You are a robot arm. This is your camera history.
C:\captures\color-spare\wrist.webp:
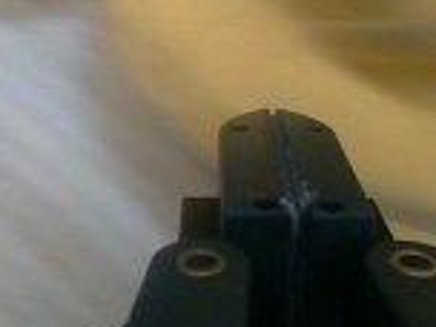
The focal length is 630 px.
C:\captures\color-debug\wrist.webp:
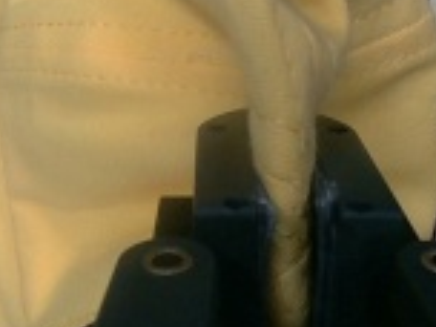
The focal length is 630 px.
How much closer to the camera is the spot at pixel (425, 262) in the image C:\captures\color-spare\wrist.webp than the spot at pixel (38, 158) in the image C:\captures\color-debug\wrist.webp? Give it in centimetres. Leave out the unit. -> 7.0
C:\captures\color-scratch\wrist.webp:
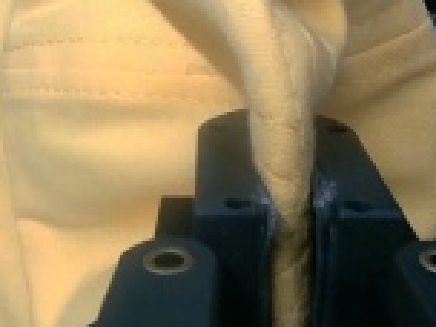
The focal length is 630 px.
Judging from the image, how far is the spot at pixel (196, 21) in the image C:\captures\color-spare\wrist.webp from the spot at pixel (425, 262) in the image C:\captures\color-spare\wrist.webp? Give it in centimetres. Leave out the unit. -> 6.6
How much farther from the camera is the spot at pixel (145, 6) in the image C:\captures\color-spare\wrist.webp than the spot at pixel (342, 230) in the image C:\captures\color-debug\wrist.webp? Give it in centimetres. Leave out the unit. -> 4.1
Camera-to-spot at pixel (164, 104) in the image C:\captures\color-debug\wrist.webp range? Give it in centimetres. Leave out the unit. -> 12.5
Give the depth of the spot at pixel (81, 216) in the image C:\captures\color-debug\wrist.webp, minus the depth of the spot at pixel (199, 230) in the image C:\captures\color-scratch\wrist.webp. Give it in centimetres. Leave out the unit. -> 6.4
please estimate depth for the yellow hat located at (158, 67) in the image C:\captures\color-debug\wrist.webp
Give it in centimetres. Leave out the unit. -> 12.4
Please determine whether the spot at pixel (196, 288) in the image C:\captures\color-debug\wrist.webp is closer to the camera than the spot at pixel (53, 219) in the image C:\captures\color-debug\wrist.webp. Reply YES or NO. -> YES
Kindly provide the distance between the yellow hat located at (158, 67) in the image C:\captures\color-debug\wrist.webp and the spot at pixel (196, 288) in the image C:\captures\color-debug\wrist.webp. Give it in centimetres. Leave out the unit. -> 6.5
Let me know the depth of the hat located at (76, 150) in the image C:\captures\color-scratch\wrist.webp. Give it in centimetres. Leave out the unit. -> 13.5
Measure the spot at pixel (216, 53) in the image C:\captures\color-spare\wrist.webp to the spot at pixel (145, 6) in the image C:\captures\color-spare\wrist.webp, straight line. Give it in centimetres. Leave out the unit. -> 1.7
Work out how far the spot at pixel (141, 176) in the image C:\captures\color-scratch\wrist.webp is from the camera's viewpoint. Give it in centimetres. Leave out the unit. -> 12.7
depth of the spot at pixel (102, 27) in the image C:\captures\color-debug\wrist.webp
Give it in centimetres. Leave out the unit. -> 12.8
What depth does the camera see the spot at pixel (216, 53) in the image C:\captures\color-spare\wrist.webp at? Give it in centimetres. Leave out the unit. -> 11.7
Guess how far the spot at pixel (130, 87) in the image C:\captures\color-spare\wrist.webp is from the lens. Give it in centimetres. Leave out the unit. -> 15.0
